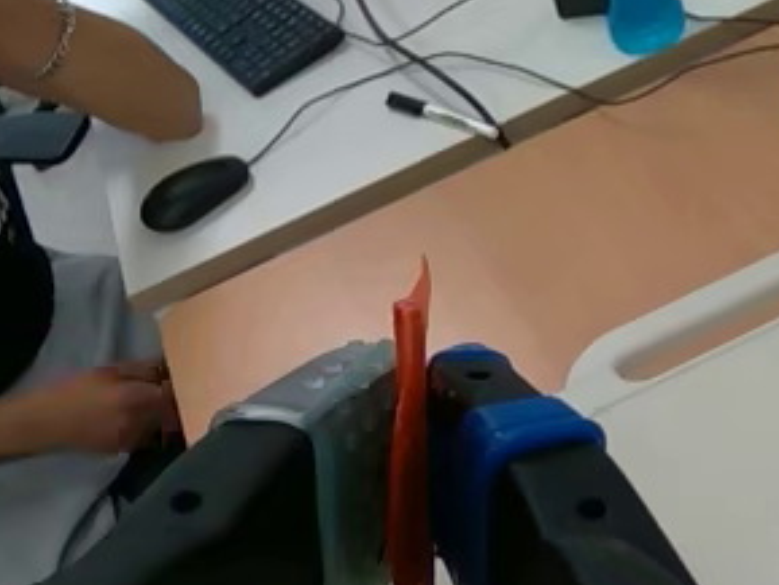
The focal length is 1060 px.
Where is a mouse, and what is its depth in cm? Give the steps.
Location: (198, 190)
Endpoints: (141, 220), (247, 167)
Apparent size = √((247 - 141)² + (220 - 167)²) = 119 px
True size ≈ 10.5 cm
Depth = focal length × true size / apparent size = 1060 × 10.5 / 119 = 93.5 cm
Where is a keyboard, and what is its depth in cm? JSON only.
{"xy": [233, 14], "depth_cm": 116.6}
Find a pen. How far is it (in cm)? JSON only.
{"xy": [402, 103], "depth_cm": 98.0}
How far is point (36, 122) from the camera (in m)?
1.176
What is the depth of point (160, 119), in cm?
101.6
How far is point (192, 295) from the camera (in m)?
0.915
